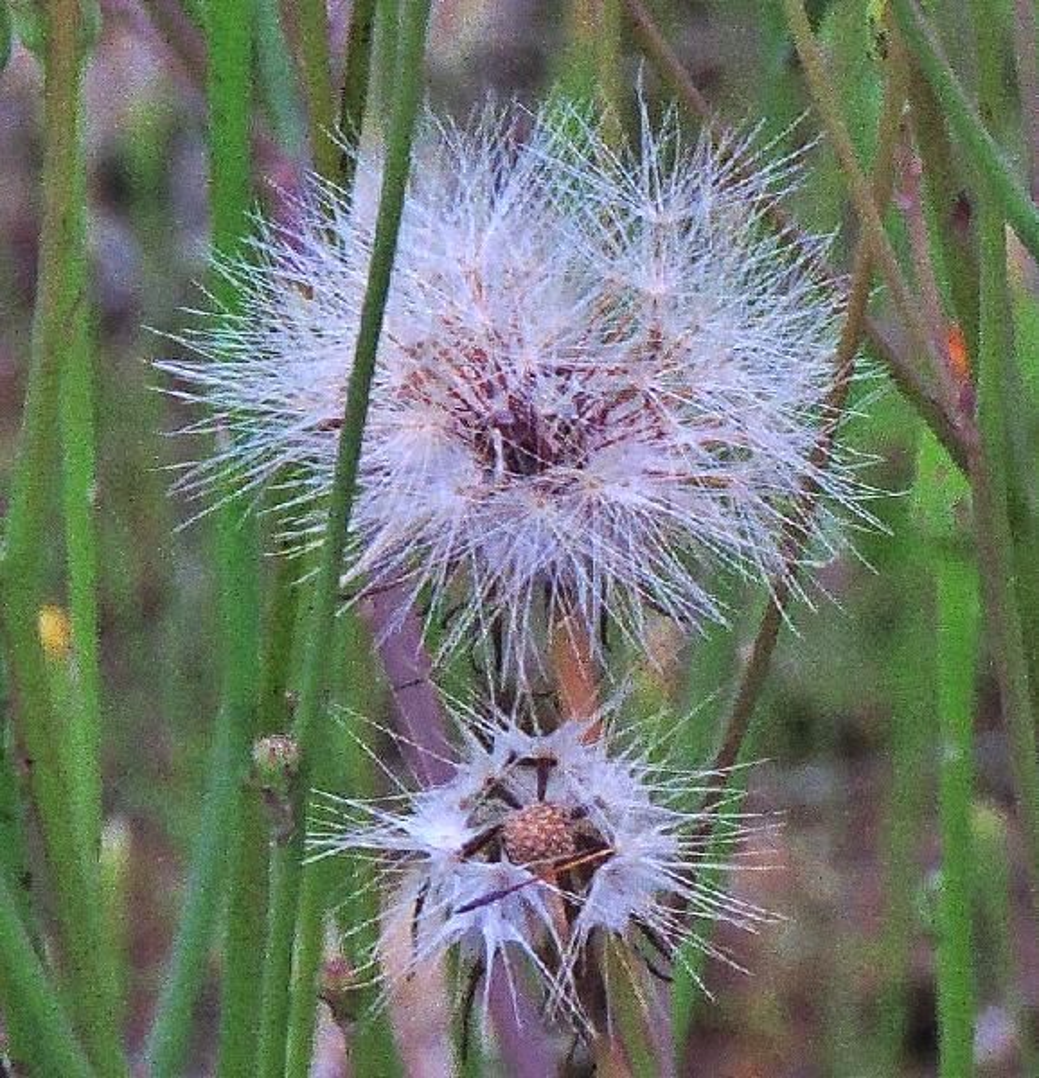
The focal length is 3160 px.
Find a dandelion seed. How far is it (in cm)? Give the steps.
Pixel: (540, 378)
Edge pixels: (168, 367), (820, 388)
Span in the image = √((820 − 168)² + (388 − 367)²) = 652 px
Real span ≈ 3.4 cm
Distance from the camera = focal length × real span ÷ span in the image = 3160 × 3.4 ÷ 652 = 16.5 cm
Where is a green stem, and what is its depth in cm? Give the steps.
Pixel: (81, 548)
Edge pixels: (81, 155), (92, 850)
Span in the image = √((92 − 81)² + (850 − 155)²) = 695 px
Real span ≈ 3.8 cm
Distance from the camera = focal length × real span ÷ span in the image = 3160 × 3.8 ÷ 695 = 17.3 cm
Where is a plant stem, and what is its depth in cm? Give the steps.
Pixel: (822, 442)
Edge pixels: (719, 793), (903, 60)
Span in the image = √((903 − 719)² + (793 − 60)²) = 756 px
Real span ≈ 3.7 cm
Distance from the camera = focal length × real span ÷ span in the image = 3160 × 3.7 ÷ 756 = 15.5 cm
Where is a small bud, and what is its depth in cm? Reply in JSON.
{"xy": [277, 780], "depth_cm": 14.1}
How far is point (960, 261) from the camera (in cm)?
15.8
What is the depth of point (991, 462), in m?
0.146
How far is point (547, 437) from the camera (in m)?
0.158
